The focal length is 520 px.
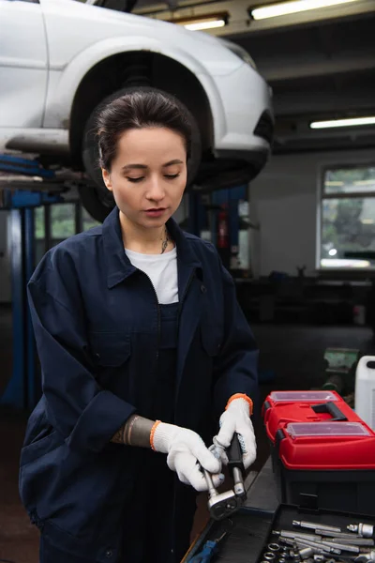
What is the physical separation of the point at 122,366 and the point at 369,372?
0.70m

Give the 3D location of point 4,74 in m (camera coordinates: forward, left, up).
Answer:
(2.58, 0.90, 1.02)

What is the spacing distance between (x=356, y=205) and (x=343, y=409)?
30.0 ft

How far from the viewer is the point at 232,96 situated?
289 centimetres

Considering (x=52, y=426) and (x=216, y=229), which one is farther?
(x=216, y=229)

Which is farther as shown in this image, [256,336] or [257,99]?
[256,336]

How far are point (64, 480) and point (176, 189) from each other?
25.0 inches

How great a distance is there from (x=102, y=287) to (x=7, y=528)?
180 centimetres

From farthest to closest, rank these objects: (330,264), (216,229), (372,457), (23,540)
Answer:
(330,264) > (216,229) > (23,540) > (372,457)

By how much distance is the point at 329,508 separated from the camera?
3.50ft

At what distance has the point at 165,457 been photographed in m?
1.17

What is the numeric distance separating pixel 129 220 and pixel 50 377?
37 centimetres

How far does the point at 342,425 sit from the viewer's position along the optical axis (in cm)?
111

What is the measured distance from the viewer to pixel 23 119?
8.71ft

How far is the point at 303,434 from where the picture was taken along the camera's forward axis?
1.06m

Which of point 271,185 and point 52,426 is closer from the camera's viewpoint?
point 52,426

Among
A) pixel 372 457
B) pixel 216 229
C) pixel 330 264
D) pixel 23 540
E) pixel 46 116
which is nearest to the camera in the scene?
pixel 372 457

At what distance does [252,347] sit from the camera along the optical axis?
1.25 m

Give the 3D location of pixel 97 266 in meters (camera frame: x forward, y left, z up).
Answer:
(1.08, 0.19, 0.03)

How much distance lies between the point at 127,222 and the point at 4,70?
1868 mm

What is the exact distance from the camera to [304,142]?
9570 millimetres

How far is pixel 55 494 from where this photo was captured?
1.07 m

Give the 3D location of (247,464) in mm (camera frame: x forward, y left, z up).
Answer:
(999, -114, -348)
